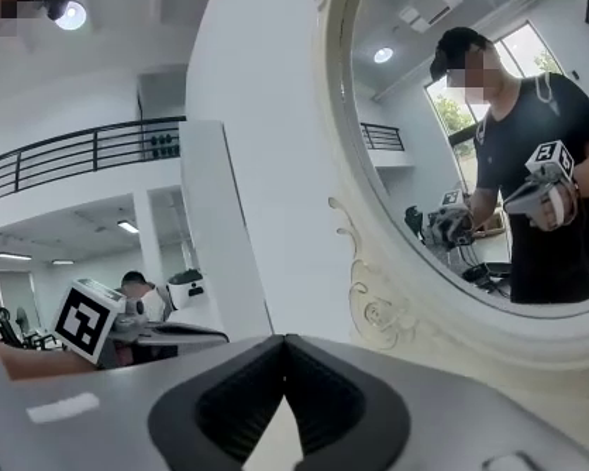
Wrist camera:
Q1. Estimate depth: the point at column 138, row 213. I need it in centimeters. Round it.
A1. 261 centimeters

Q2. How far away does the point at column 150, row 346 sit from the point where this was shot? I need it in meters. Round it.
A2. 0.18 meters

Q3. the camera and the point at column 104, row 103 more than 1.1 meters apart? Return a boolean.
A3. true

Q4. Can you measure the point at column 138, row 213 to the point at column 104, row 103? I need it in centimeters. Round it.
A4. 234 centimeters

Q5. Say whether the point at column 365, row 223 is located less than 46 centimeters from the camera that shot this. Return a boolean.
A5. true

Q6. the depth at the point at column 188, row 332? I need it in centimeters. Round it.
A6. 23 centimeters

